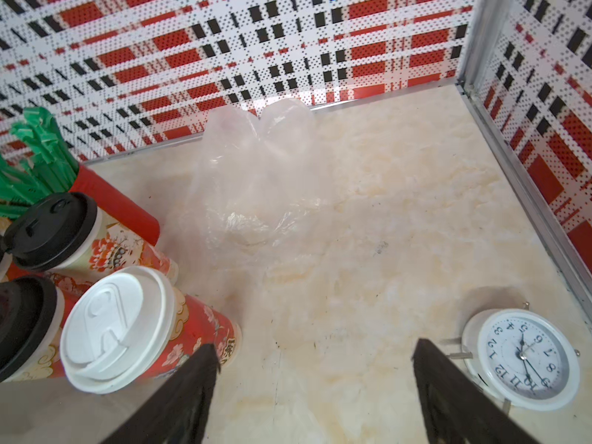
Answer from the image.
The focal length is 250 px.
* **fingertips → the plastic bag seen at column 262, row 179 (cm):** 41.2
